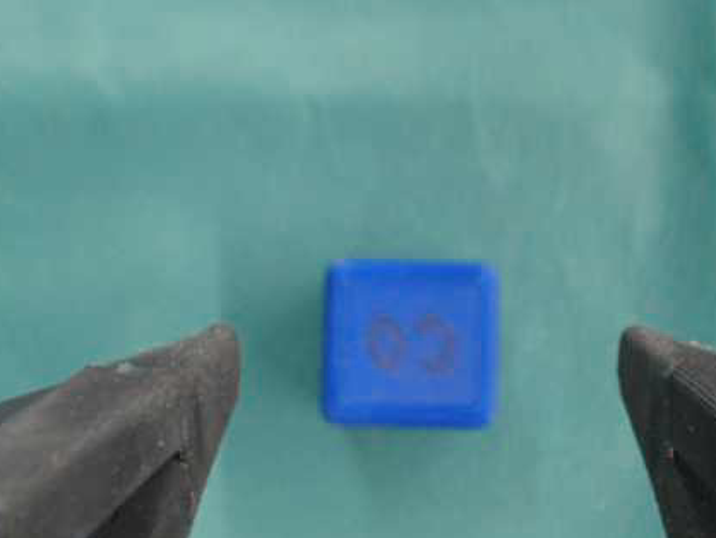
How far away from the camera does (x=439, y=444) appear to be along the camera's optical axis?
28.5cm

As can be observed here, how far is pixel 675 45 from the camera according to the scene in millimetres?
291

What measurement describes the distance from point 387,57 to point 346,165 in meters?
0.03

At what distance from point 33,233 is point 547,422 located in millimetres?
144

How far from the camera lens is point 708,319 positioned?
28.5cm

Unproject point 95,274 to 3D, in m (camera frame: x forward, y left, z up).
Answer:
(0.290, 0.069, -0.002)

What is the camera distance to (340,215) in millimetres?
290

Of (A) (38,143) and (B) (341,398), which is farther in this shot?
(A) (38,143)

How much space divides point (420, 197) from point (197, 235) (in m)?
0.06

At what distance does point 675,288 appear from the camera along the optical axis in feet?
0.94

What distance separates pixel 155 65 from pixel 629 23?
0.417 feet

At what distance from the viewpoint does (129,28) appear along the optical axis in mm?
296

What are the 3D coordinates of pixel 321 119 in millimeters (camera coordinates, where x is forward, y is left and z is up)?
(292, 10, 40)

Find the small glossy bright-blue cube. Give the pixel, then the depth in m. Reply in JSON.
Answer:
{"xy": [406, 341], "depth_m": 0.245}

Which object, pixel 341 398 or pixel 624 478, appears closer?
pixel 341 398

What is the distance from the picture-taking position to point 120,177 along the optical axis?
292mm

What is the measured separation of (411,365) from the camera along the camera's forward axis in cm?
24.4
